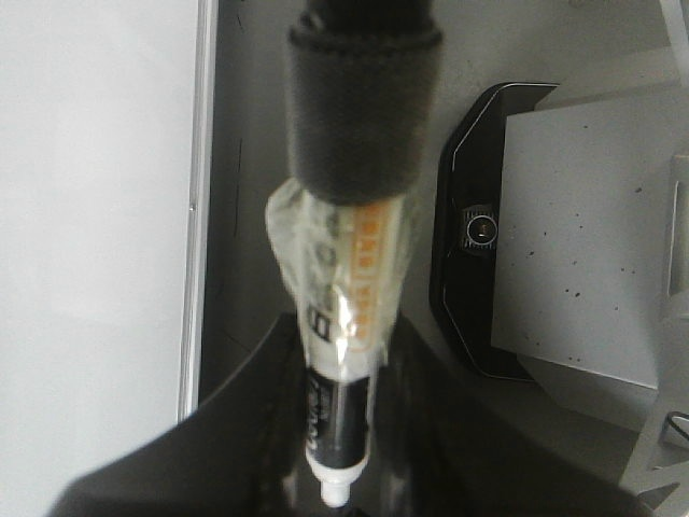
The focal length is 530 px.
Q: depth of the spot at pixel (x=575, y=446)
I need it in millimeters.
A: The spot at pixel (x=575, y=446) lies at roughly 1034 mm from the camera.
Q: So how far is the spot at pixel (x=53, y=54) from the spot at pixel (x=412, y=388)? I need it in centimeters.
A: The straight-line distance between the spot at pixel (x=53, y=54) and the spot at pixel (x=412, y=388) is 32.1 cm.
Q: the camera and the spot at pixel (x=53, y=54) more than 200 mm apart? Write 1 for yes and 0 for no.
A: 1
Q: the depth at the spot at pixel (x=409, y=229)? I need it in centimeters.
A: Looking through the camera, the spot at pixel (x=409, y=229) is about 7.8 cm away.
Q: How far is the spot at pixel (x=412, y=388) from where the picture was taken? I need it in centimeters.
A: Seen from the camera, the spot at pixel (x=412, y=388) lies at a depth of 8.8 cm.
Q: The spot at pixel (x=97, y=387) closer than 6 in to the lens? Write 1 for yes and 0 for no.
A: 0
